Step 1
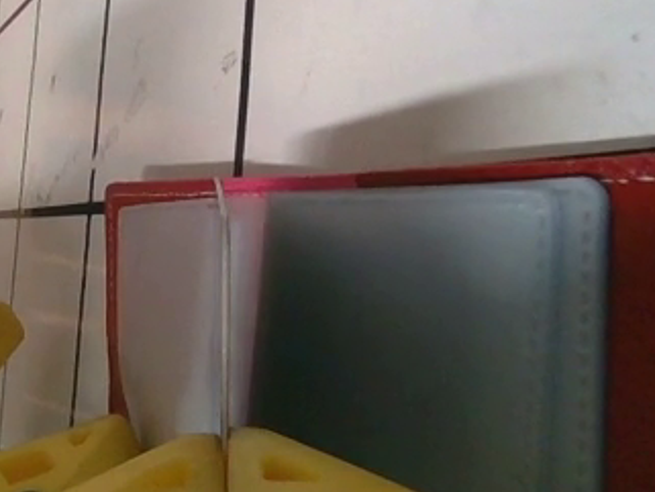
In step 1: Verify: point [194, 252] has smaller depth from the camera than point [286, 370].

Nope

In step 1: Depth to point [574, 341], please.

It's about 8.7 centimeters away.

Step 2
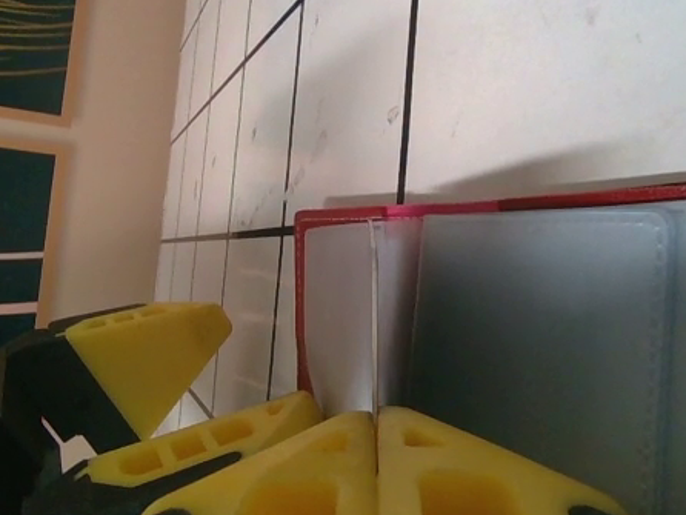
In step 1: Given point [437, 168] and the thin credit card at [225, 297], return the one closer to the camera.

It looks like point [437, 168] is nearer.

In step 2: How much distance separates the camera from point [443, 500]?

The depth is 7.3 centimeters.

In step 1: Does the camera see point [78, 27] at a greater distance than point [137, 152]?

Yep

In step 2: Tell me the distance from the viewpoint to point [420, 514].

The camera is 6.4 centimeters from point [420, 514].

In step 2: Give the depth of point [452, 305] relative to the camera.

11.8 centimeters, roughly.

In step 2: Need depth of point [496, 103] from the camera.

Depth: 12.3 centimeters.

